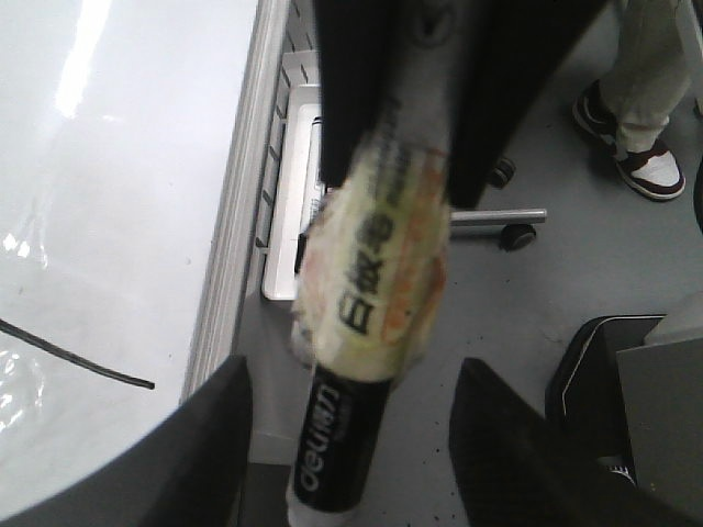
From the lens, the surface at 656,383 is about 69 cm away.
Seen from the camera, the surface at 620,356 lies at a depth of 79 cm.
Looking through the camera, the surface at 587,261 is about 106 cm away.
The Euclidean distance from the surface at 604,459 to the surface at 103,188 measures 80 cm.
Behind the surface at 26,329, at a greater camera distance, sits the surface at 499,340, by 84 cm.
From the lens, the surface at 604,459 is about 79 cm away.
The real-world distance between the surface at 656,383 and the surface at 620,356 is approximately 10 cm.
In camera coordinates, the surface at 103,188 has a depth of 23 cm.
